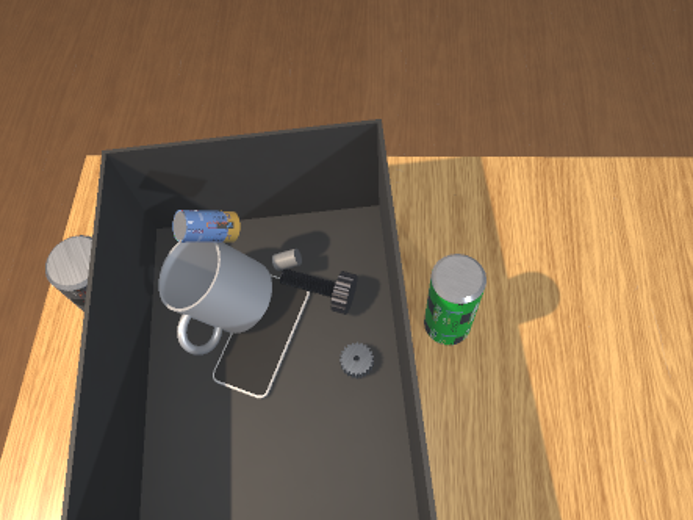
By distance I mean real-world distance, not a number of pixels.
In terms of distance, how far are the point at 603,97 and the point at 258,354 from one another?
1.404m

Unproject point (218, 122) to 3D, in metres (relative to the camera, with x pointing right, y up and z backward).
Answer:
(-0.367, 0.391, -1.778)

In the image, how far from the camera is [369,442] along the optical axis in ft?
2.221

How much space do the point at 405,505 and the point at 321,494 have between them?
8.8 centimetres

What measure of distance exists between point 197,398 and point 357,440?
18.7cm

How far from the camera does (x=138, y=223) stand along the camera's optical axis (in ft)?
2.429

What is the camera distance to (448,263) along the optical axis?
62.0 centimetres

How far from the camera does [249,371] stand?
71.0 centimetres

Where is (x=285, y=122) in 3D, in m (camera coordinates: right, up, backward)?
(-0.172, 0.386, -1.763)

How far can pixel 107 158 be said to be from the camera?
66.1cm

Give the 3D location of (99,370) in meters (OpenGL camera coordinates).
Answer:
(-0.236, -0.105, -0.590)

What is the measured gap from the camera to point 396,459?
66.8 cm

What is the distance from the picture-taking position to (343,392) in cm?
70.2

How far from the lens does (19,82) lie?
74.60 inches

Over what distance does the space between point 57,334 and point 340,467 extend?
38.1 centimetres

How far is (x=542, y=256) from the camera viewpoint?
30.12 inches
